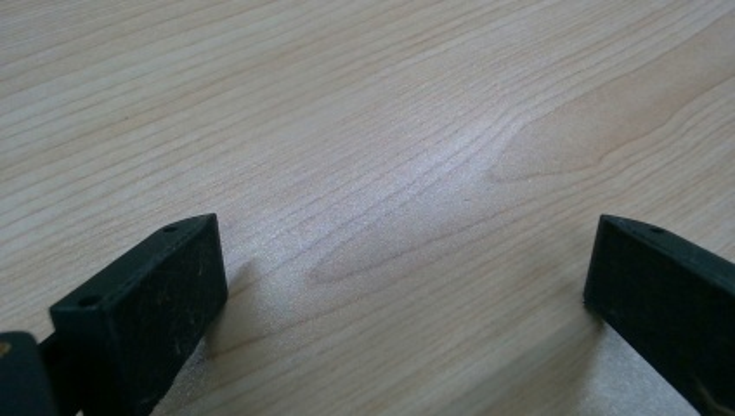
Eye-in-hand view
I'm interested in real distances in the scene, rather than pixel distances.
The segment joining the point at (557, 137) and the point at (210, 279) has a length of 10.9 cm.
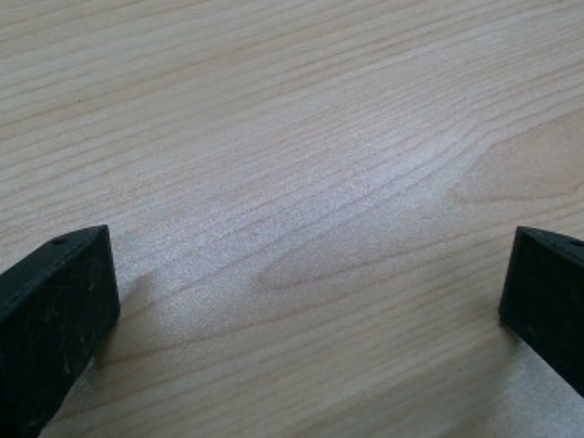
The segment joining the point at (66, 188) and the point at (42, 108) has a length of 3.3 cm.
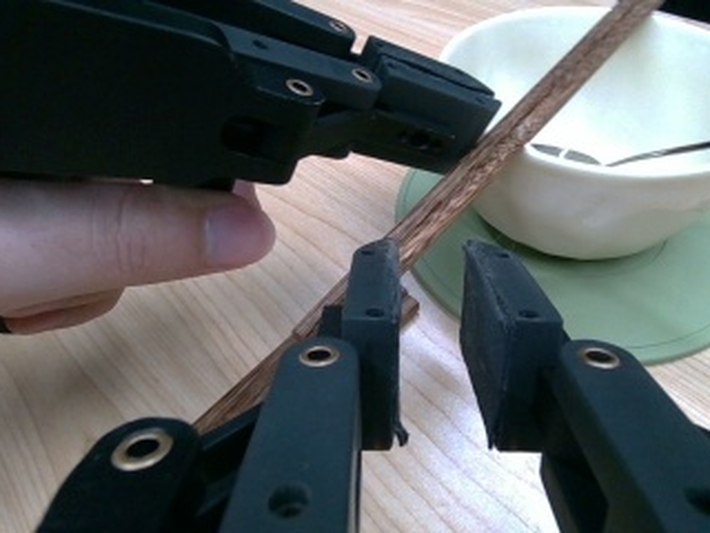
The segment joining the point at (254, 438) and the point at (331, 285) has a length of 14.0 cm.
